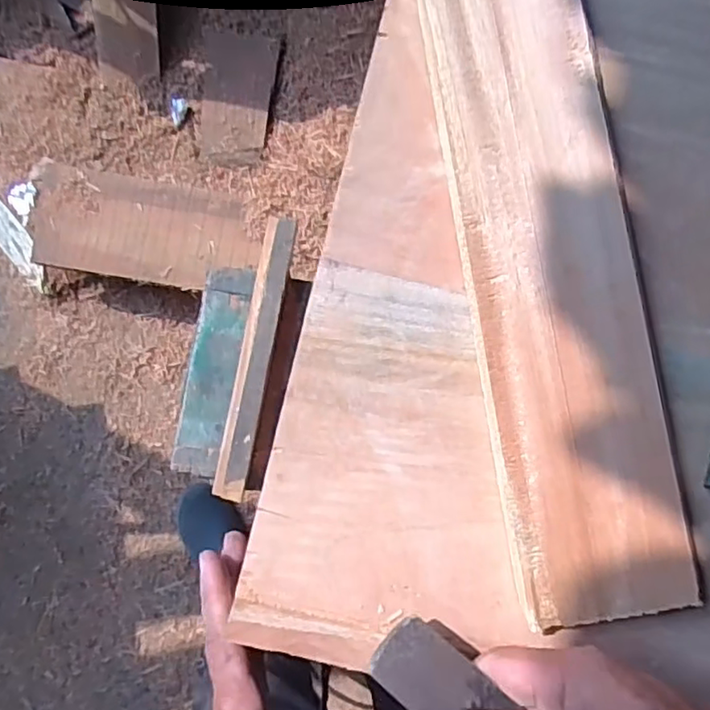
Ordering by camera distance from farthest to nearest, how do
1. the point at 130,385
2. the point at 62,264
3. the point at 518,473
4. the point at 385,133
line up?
1. the point at 130,385
2. the point at 62,264
3. the point at 385,133
4. the point at 518,473

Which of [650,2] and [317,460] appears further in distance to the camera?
[650,2]

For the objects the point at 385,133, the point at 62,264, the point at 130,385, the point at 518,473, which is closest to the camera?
the point at 518,473

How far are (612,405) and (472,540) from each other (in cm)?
9.8

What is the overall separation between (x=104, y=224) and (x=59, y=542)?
598 millimetres

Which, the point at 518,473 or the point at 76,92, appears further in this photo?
the point at 76,92

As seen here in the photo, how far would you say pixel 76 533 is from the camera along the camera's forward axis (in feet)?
3.87

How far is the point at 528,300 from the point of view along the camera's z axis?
0.32 meters

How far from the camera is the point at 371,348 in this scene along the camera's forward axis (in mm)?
324

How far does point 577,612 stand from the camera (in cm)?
29.9

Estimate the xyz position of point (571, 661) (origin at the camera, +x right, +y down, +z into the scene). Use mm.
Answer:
(87, 123, 252)

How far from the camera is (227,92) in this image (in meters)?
1.24

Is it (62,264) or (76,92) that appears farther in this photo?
(76,92)

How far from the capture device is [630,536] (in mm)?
305

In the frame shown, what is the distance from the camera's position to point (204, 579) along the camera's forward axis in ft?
1.10

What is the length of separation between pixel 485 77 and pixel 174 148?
3.446ft

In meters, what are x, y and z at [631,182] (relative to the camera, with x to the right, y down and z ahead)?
(0.153, -0.096, 0.346)

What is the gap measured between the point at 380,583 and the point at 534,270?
0.17m

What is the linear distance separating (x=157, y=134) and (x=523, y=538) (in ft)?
3.90

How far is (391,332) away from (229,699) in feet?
0.64

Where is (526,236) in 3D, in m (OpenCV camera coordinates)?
(0.088, -0.061, 0.320)

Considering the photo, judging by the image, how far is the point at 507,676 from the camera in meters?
0.27

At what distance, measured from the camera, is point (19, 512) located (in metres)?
1.17
